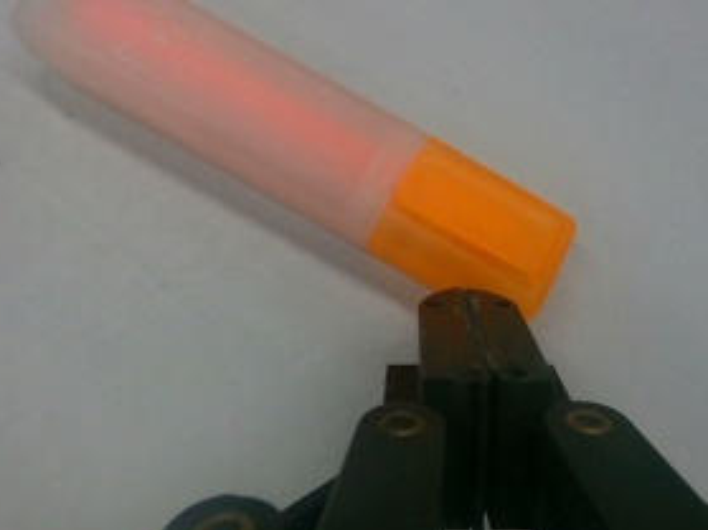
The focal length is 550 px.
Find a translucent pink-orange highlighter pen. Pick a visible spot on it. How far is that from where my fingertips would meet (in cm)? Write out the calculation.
Where the fingertips would meet: pixel (458, 335), depth ≈ 11.2 cm
Translucent pink-orange highlighter pen: pixel (298, 158), depth ≈ 10.8 cm
Ahead = object depth − fingertip depth = 10.8 − 11.2 = -0.4 cm
Right of the fingertips ≈ -3.2 cm
Down from the fingertips ≈ -3.5 cm
Straight-line distance = √(ahead² + right² + down²) = √((-0.4)² + (-3.2)² + (-3.5)²) = 4.8 cm
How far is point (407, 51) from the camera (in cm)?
13.4
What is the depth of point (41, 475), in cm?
9.7
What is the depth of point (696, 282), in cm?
13.1
